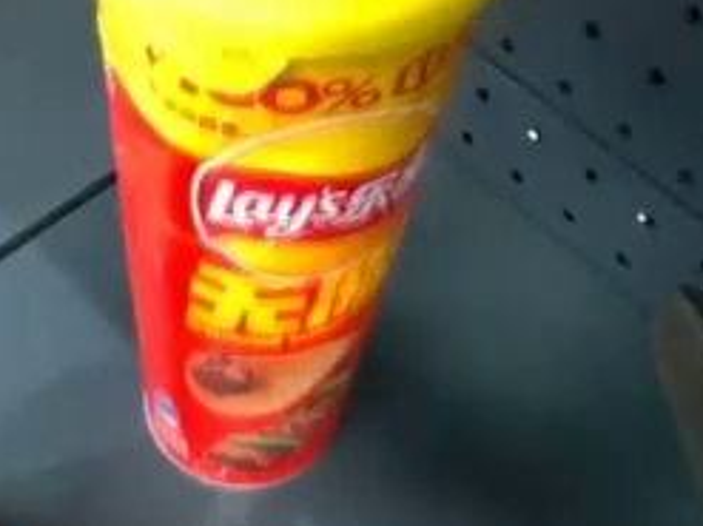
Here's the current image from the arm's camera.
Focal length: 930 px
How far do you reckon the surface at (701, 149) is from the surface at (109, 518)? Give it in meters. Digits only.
0.219
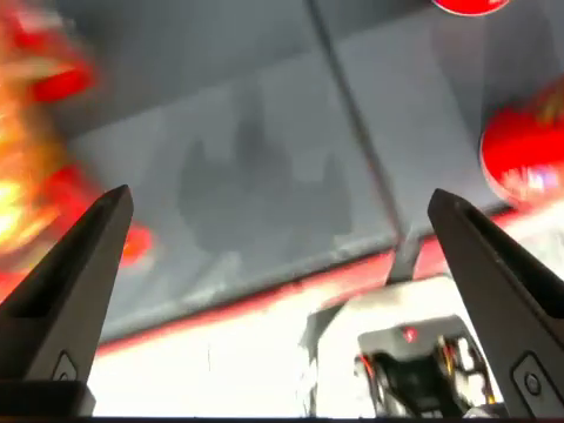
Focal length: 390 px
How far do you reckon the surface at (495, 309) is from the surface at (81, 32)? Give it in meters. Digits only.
0.303
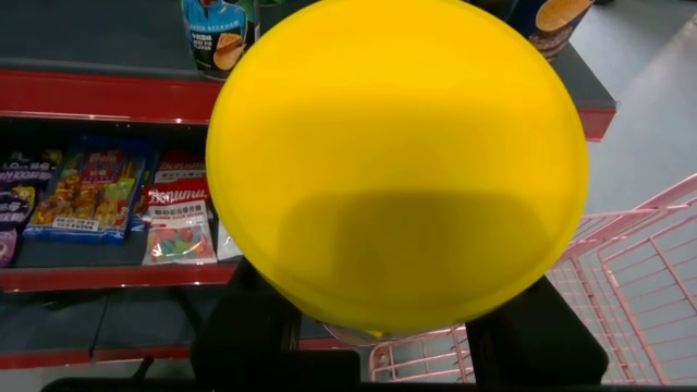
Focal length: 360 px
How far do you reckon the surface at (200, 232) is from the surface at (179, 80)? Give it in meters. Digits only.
0.405
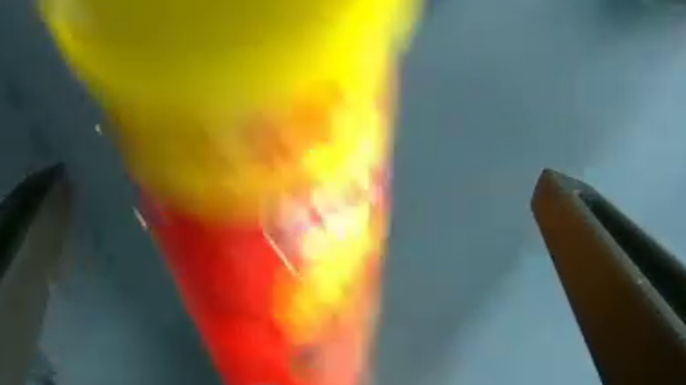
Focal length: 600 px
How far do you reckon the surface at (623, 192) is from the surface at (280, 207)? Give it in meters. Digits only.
0.266
